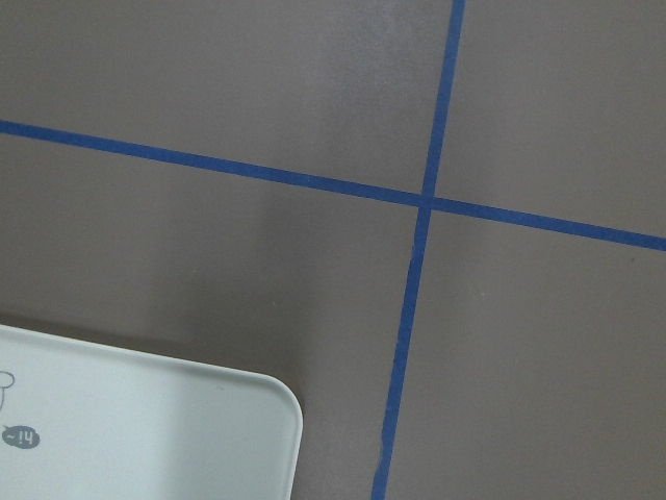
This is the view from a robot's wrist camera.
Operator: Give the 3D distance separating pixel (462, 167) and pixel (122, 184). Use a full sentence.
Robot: Going straight from pixel (462, 167) to pixel (122, 184) covers 26.4 centimeters.
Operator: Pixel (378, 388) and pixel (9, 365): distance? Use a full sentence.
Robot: The actual distance between pixel (378, 388) and pixel (9, 365) is close to 27.7 centimeters.
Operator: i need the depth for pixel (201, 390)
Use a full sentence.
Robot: The range from the camera to pixel (201, 390) is 35.7 centimeters.
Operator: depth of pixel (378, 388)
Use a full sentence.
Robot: From the lens, pixel (378, 388) is about 36.0 centimeters away.
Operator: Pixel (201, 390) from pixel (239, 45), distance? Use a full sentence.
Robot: The distance separating pixel (201, 390) and pixel (239, 45) is roughly 26.9 centimeters.
